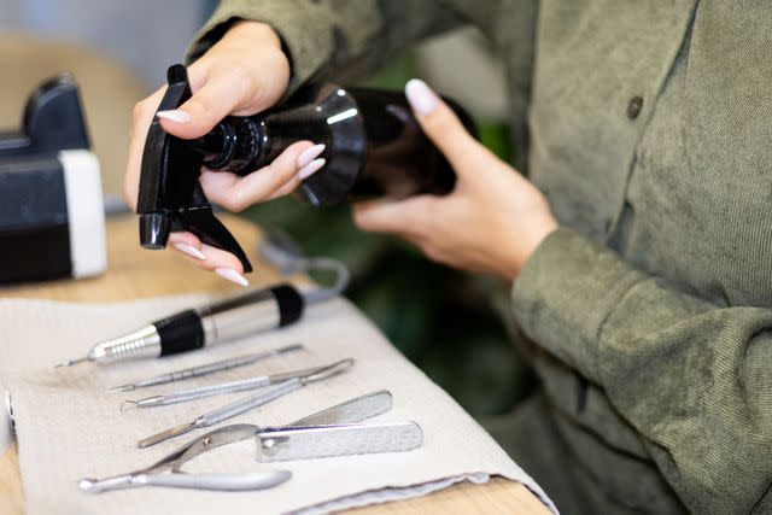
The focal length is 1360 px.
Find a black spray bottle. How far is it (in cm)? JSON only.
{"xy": [261, 138], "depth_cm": 69.9}
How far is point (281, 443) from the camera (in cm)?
59.3
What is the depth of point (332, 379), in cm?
66.9
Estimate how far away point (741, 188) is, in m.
0.702
